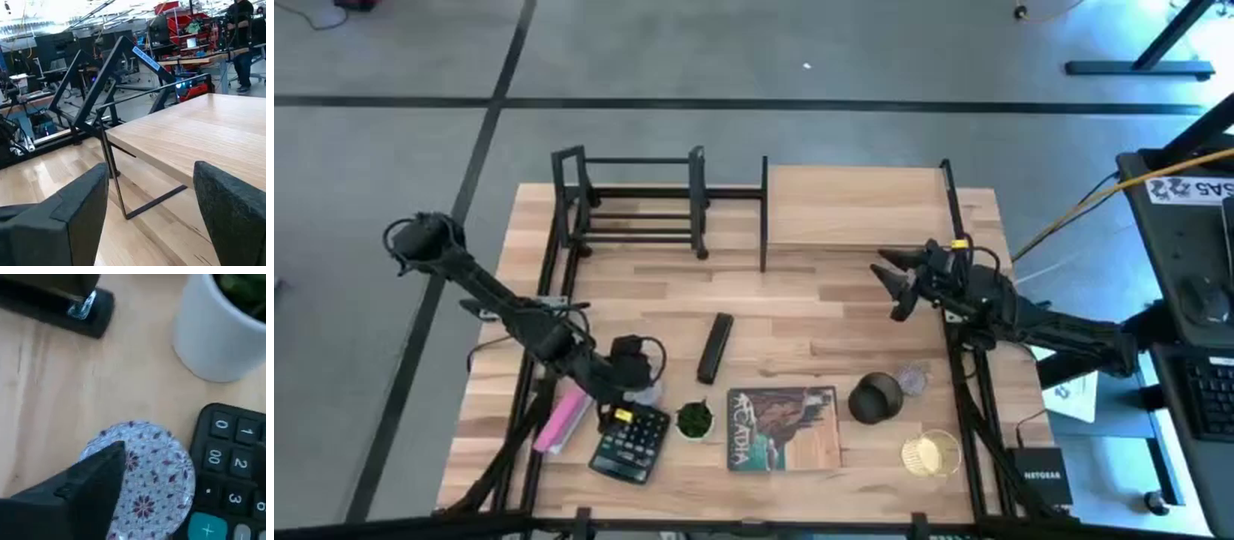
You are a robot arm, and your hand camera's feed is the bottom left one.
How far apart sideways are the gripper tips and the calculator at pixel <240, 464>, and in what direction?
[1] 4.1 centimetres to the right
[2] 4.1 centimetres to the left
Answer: [1]
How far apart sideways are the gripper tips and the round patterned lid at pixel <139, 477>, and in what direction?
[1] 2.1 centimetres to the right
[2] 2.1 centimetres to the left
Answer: [2]
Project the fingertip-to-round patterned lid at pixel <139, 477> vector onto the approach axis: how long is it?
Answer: 1.1 centimetres
